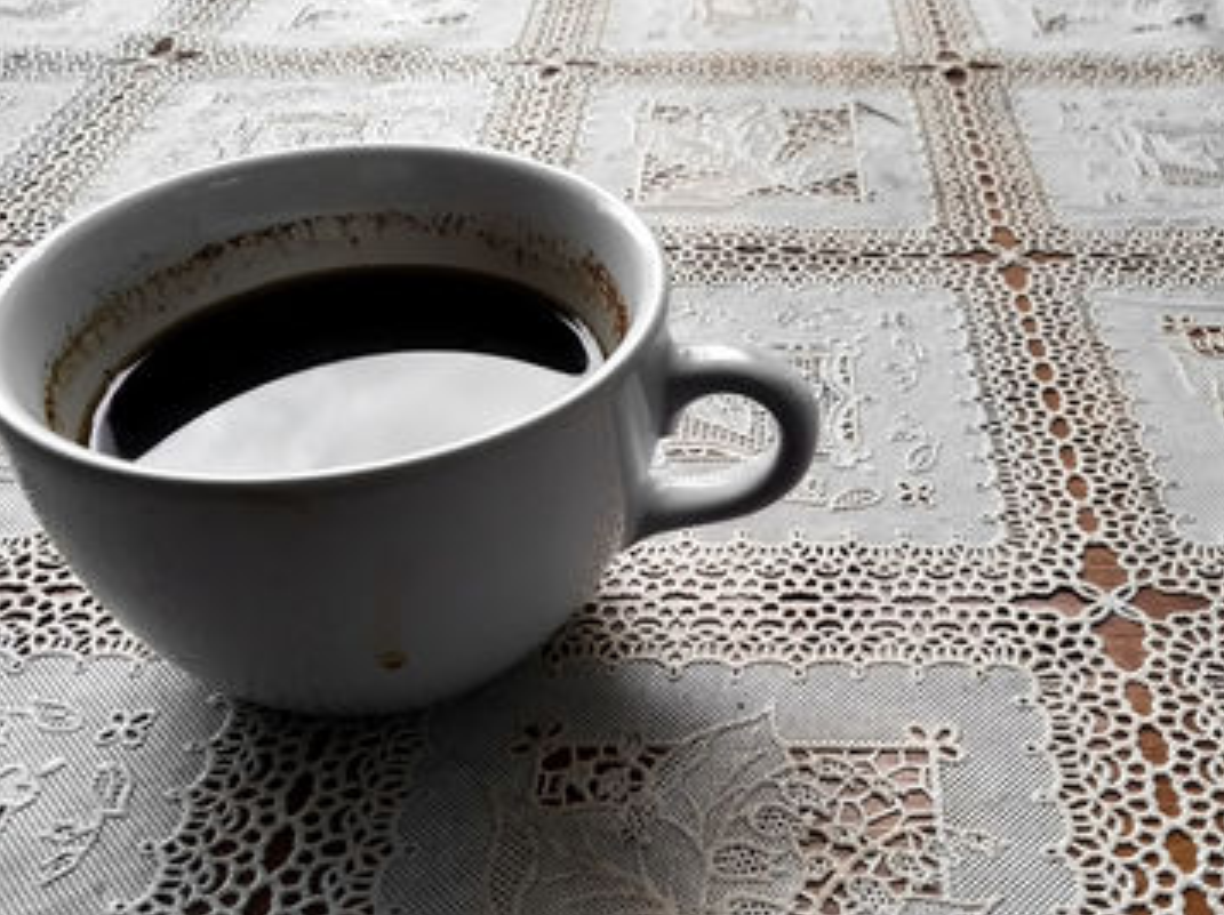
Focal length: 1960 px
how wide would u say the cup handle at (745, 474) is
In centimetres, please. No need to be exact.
Something like 2 centimetres.
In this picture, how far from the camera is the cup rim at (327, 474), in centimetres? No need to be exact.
The depth is 24 centimetres.
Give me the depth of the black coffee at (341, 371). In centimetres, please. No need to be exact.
Depth: 30 centimetres.
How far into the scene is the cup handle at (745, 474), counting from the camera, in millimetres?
The depth is 295 millimetres.
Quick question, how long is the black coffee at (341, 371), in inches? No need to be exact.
Around 3 inches, longest side.
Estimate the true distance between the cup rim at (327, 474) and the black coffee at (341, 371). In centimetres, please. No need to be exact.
That's roughly 6 centimetres.
